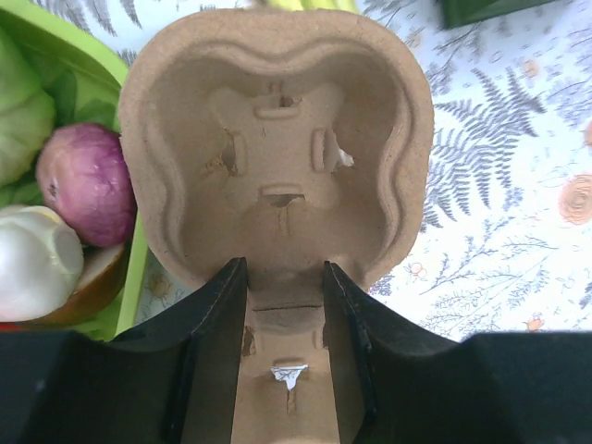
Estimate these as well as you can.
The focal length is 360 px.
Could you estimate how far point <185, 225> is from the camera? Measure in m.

0.140 meters

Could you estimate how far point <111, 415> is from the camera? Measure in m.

0.042 meters

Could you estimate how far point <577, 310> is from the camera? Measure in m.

0.334 meters

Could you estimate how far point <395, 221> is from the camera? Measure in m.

0.140 meters

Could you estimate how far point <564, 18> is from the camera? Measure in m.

0.271 meters

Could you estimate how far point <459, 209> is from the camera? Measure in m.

0.299 meters

